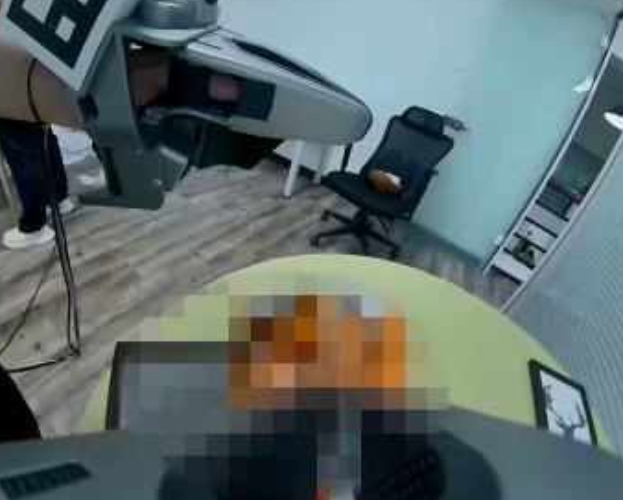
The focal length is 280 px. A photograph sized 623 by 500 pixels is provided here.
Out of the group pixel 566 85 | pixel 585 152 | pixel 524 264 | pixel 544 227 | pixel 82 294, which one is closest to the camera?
pixel 82 294

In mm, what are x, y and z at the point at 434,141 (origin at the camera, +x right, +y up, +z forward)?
(853, 771, 1749)

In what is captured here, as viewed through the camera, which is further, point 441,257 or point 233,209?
point 441,257

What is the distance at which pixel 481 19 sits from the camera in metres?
1.44

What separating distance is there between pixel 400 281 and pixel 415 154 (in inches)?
61.14

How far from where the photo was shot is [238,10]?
7.361 ft

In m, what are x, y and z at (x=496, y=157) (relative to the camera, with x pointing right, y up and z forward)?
(1.441, 0.731, 1.825)

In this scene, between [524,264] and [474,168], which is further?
[524,264]

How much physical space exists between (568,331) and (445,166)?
65.11 inches

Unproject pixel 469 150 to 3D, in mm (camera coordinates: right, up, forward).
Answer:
(1238, 797, 1908)

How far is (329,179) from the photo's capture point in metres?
1.67

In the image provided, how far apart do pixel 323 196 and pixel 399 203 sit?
96.0 cm

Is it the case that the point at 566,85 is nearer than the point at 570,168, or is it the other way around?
the point at 566,85

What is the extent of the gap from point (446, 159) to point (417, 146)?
419 millimetres

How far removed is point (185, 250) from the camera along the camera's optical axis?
1479mm

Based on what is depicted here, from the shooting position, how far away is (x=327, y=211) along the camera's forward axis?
209.4 centimetres

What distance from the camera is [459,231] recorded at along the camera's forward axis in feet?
7.30

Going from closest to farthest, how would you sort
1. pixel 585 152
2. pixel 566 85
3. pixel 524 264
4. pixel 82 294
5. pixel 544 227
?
pixel 82 294
pixel 566 85
pixel 585 152
pixel 544 227
pixel 524 264

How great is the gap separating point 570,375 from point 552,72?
2.06m

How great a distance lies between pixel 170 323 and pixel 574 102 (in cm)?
260.4

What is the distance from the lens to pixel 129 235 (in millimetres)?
1428

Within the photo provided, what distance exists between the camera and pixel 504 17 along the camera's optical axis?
1351 mm

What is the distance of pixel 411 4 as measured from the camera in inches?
63.69
